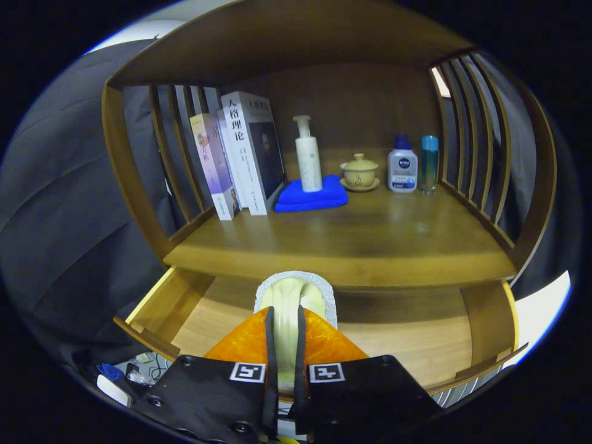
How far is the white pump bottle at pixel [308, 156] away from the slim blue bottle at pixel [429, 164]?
25cm
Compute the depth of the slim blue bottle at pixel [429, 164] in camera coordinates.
33cm
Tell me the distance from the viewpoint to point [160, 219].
74cm
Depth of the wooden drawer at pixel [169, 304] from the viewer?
25cm
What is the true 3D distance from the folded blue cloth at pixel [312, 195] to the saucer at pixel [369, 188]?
12cm
